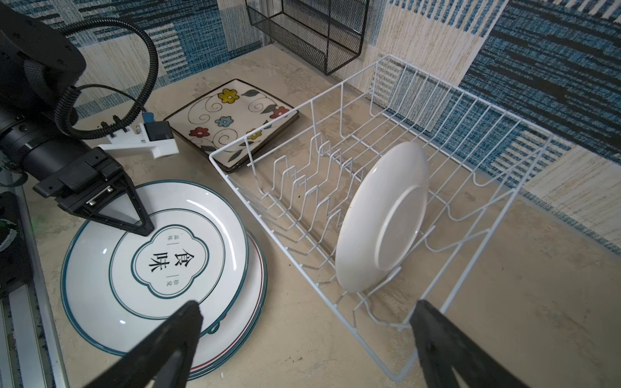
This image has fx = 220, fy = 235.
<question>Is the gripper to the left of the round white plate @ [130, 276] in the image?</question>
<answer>no</answer>
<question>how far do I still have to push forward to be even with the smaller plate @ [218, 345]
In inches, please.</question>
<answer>4.0 inches</answer>
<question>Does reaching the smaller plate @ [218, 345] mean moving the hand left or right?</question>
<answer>left</answer>
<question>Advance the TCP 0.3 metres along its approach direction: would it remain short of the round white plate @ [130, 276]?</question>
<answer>no</answer>
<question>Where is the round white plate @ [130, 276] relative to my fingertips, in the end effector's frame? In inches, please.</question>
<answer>9.4 inches left, then 5.7 inches down, then 6.2 inches forward</answer>
